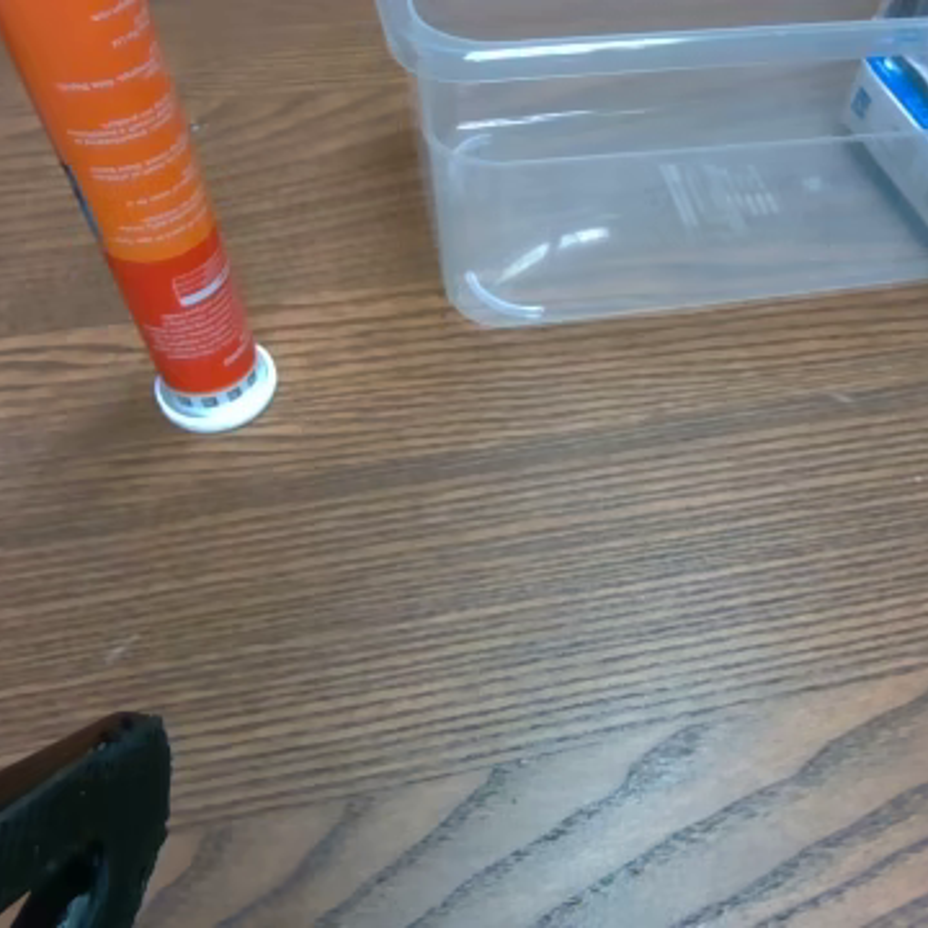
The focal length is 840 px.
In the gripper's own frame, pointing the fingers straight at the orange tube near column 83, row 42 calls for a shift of 0.089 m to the left and 0.075 m up.
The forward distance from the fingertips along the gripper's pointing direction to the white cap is 0.150 m.
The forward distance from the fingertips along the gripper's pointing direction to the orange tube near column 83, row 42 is 0.103 m.
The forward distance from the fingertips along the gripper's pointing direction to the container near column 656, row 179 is 0.170 m.
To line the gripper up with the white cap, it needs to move 0.098 m to the left.
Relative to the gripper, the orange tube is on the left.
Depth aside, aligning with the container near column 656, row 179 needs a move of 0.025 m to the right and 0.042 m up.
